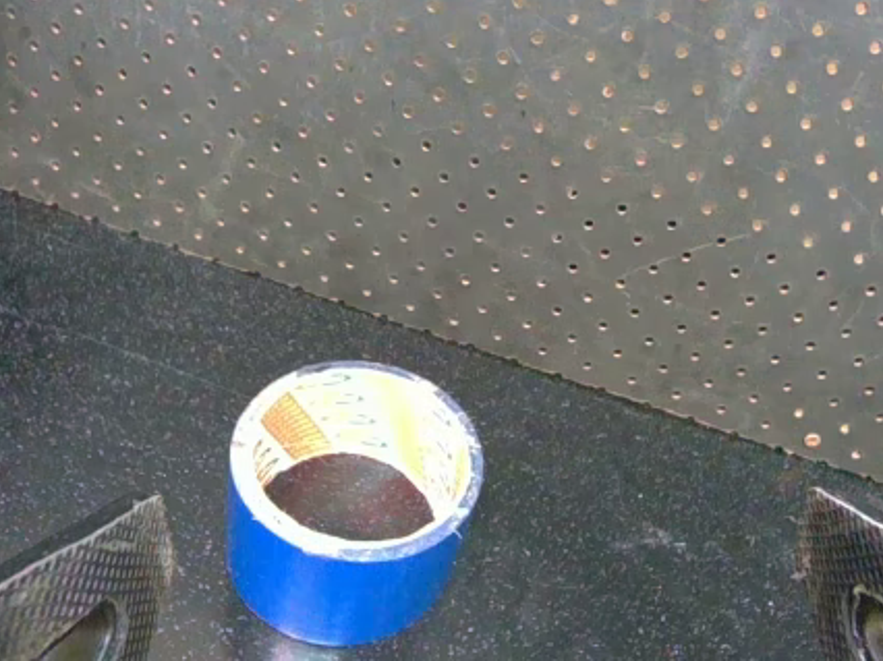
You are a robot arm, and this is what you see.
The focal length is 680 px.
1. What 3D move, in the hand's own frame, puts the fingertips on the tape roll seen at (338, 589)? Roughly is fine. Spell it out.
Forty-eight millimetres left, then one hundred nine millimetres down, then sixty-nine millimetres forward.
2. Where along the depth axis is the pegboard seen at (745, 185), counting from the camera? Roughly is fine. Spell it out.
Three hundred twenty millimetres.
3. By how much, and which way, is the pegboard seen at (745, 185) off to the side of the gripper? Roughly is fine. Spell it out.
One hundred eighteen millimetres right.
